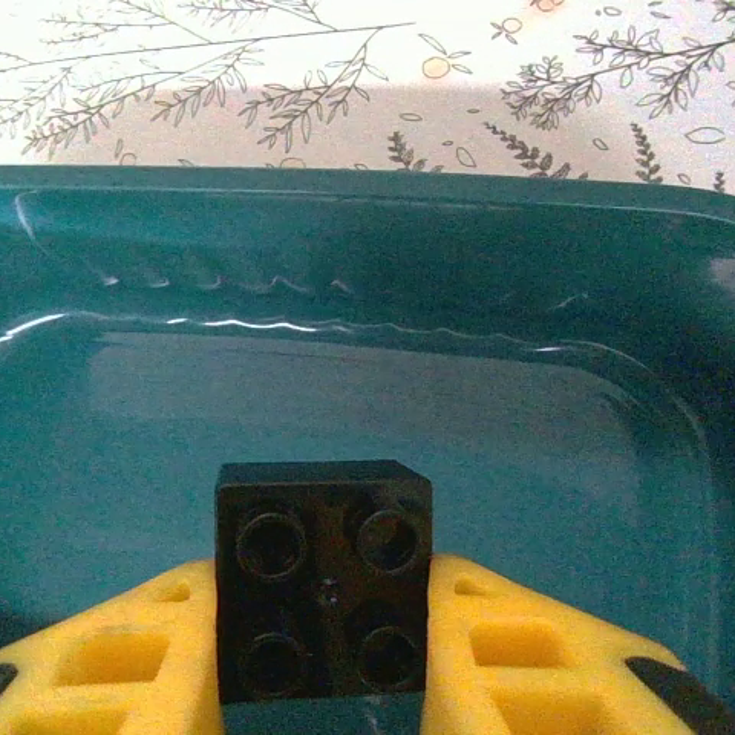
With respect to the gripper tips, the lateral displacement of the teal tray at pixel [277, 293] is 0.9 centimeters left.
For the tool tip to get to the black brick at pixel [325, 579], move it 0.1 centimeters right, 0.9 centimeters up and 0.6 centimeters back.
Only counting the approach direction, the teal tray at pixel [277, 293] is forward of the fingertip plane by 8.5 centimeters.
